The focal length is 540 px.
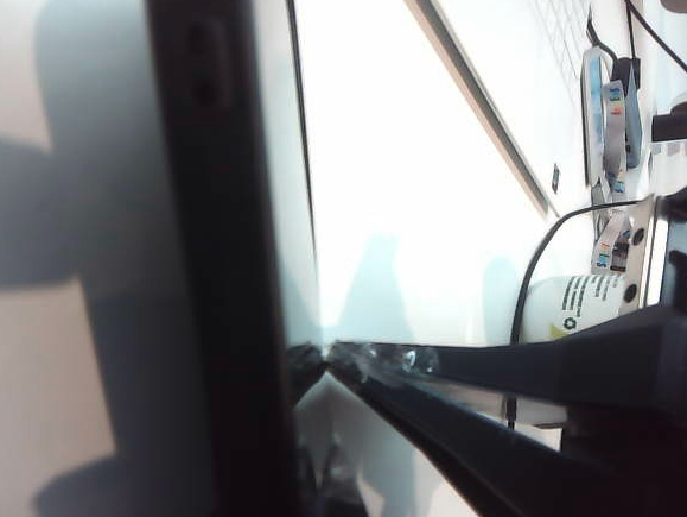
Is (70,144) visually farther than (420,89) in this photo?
No

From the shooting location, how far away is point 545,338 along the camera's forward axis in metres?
0.294

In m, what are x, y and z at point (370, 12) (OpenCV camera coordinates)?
(0.009, -0.077, 0.169)

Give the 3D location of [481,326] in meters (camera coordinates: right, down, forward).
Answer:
(0.068, 0.033, 0.264)

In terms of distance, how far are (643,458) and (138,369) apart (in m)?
0.120

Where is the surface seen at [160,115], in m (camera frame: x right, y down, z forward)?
(-0.036, -0.028, 0.108)

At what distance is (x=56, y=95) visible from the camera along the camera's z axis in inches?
3.61

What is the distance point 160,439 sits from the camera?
11.2cm

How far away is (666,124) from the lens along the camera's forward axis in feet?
2.760

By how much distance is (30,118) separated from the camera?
8.8cm

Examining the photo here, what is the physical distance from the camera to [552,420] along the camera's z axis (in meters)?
0.137

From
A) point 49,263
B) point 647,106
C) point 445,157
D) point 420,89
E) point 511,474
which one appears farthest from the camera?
point 647,106

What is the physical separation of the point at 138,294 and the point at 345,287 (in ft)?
0.236

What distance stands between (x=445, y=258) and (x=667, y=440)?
11.0 centimetres

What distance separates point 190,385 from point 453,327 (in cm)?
14.3

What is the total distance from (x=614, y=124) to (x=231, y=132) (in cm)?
48.9

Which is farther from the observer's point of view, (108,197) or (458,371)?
(458,371)

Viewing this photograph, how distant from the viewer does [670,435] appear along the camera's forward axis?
0.128 metres

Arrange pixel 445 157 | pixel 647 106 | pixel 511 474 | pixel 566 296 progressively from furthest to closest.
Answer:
pixel 647 106
pixel 566 296
pixel 445 157
pixel 511 474

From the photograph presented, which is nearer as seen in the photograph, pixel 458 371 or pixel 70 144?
pixel 70 144

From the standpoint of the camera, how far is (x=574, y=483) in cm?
12.0

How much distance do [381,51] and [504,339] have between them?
18.0 centimetres

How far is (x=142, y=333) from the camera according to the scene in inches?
4.23
